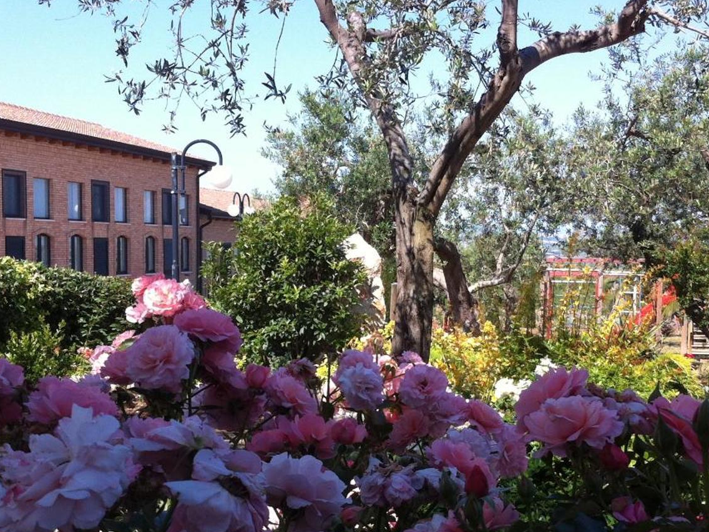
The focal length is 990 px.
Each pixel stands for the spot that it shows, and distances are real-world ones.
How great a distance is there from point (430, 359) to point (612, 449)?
9.28 m

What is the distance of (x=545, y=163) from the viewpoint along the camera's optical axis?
586 inches

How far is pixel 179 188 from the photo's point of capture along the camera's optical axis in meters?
15.9

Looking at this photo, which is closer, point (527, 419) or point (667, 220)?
point (527, 419)

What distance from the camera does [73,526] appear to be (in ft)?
3.35

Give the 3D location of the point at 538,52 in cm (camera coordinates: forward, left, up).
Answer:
(789, -144, 166)

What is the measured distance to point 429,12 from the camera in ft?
24.4

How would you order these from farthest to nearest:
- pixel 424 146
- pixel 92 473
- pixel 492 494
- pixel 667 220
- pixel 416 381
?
pixel 424 146 → pixel 667 220 → pixel 416 381 → pixel 492 494 → pixel 92 473

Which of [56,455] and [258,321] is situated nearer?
[56,455]

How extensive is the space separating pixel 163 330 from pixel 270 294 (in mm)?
7940

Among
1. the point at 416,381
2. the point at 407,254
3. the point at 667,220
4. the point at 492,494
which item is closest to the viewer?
the point at 492,494

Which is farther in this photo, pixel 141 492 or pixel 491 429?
pixel 491 429

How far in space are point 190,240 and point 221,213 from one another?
144 centimetres

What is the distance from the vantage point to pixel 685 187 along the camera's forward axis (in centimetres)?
1165

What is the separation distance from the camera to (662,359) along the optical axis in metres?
10.4

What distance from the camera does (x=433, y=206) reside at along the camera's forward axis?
8234mm

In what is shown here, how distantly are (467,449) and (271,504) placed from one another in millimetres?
407

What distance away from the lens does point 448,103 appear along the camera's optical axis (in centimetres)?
851

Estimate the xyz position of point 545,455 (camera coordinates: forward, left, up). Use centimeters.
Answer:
(157, -30, -30)

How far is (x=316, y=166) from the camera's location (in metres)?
21.9

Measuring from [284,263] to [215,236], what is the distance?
28168mm

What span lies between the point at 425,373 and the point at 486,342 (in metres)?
9.38

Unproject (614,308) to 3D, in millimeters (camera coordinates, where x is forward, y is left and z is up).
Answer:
(11432, -2989, -489)
